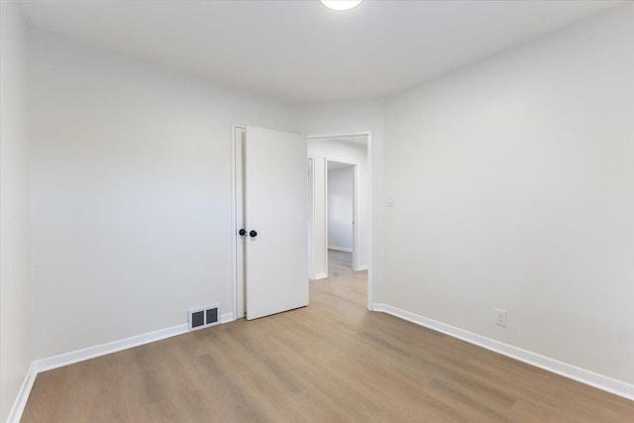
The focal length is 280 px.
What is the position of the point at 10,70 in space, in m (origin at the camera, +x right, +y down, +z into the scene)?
(-1.68, -0.77, 1.55)

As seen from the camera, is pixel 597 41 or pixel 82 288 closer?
pixel 597 41

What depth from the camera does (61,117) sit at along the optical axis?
82.6 inches

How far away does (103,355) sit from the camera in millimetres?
2236

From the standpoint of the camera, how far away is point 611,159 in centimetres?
179

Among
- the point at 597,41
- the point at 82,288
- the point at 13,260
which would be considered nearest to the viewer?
the point at 13,260

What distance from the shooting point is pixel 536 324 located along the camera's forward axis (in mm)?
2121

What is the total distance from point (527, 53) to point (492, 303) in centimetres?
197

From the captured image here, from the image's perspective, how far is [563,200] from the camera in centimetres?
198

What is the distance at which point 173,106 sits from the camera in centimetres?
261

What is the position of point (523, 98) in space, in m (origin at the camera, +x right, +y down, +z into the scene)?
(1.58, -0.86, 2.17)

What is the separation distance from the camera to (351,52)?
7.54 ft

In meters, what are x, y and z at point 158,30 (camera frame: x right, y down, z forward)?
(-1.12, -1.29, 2.01)

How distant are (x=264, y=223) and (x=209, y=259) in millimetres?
657

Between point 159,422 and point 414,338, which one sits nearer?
point 159,422

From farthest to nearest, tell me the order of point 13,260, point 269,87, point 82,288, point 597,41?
point 269,87 > point 82,288 > point 597,41 > point 13,260

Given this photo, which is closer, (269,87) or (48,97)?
(48,97)

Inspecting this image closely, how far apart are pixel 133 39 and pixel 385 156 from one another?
251cm

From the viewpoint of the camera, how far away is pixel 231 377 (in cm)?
196

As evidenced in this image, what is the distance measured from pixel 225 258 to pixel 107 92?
5.71ft

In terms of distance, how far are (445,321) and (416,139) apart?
5.97ft

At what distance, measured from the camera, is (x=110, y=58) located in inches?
90.3

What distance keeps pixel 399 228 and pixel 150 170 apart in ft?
8.18
